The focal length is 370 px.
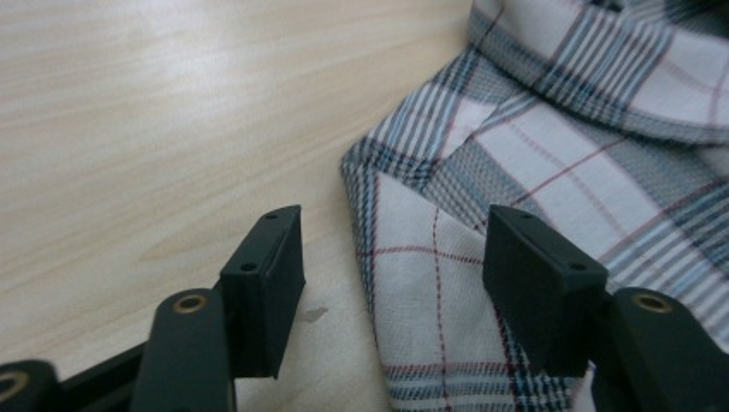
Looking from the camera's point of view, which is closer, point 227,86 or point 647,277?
point 647,277

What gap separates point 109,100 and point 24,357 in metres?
0.09

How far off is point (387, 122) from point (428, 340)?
0.09 m

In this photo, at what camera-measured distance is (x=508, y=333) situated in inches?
3.53

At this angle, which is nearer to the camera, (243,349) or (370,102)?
(243,349)

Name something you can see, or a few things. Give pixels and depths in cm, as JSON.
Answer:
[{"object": "shirt", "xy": [447, 284], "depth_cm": 9.4}]

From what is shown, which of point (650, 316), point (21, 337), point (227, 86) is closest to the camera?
point (650, 316)

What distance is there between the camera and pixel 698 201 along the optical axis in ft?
0.46

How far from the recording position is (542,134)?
15.2cm

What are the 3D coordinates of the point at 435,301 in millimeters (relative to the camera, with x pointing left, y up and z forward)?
(-18, -23, 91)

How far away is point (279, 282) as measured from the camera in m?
0.07

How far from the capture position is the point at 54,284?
10.4 centimetres

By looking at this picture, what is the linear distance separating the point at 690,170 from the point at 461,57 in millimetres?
104

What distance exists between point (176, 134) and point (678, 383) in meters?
0.15

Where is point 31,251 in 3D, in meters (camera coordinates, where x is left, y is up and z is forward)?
(0.097, -0.013, 0.108)

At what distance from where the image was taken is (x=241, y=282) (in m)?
0.07

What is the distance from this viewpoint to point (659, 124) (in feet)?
0.50

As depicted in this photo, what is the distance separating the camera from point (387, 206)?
0.331 feet
